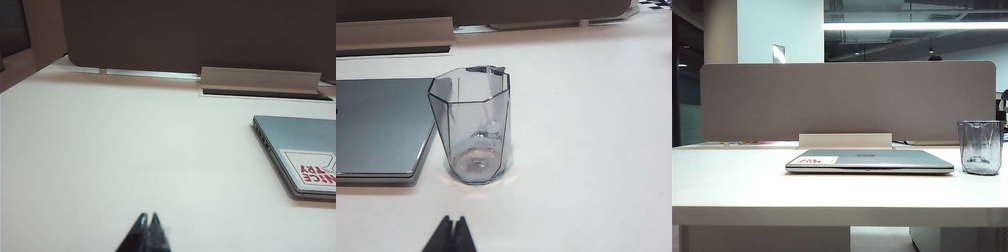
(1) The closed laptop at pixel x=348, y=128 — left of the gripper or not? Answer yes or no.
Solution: yes
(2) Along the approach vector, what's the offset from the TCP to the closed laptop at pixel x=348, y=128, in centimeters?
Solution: Roughly 25.3 cm ahead of the tips.
